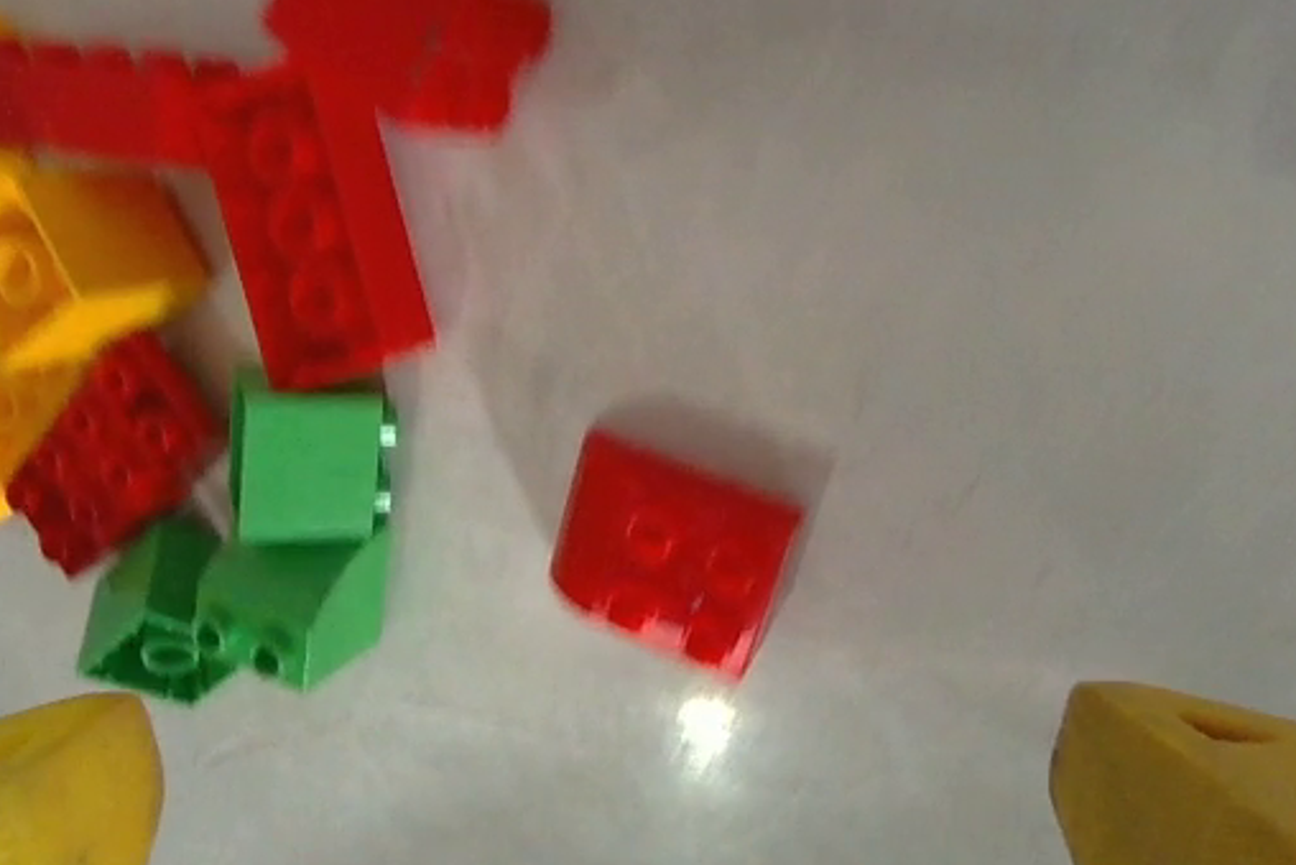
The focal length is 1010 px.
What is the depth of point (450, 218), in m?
0.22
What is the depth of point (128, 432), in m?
0.24
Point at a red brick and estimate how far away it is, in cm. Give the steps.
Pixel: (677, 547)
Edges: (638, 638), (701, 468)
Size in pixels = sqrt((701 - 638)^2 + (638 - 468)^2) = 181 px
Actual size: about 3.5 cm
Distance from the camera = focal length * actual size / size in pixels = 1010 * 3.5 / 181 = 19.5 cm
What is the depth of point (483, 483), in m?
0.22
